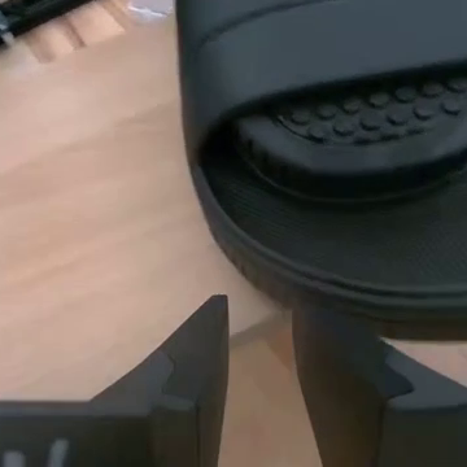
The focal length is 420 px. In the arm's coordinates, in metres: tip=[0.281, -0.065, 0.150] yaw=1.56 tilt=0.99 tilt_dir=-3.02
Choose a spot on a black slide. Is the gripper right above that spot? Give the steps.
Black slide: at (401, 213)
Where the gripper would land: (279, 341)
Error right in the image ≈ 0.039 m
Error up in the image ≈ 0.026 m
Image right, in the arm's axes = (cos(yaw), sin(yaw)) = (cos(1.56), sin(1.56)) = (0.011, 1.000)
Image up, in the arm's axes = (-sin(yaw), cos(yaw)) = (-1.000, 0.011)
Move = error right × image right + error up × image up = 0.039 × (0.011, 1.000) + 0.026 × (-1.000, 0.011) = (-0.026, 0.039) m
New position = tip + move = (0.281, -0.065) + (-0.026, 0.039) = (0.255, -0.026) m
Distance to move = √((-0.026)² + 0.039²) = 0.047 m
Lined up (within 0.02 m)? 0.047 ≥ 0.02, so no
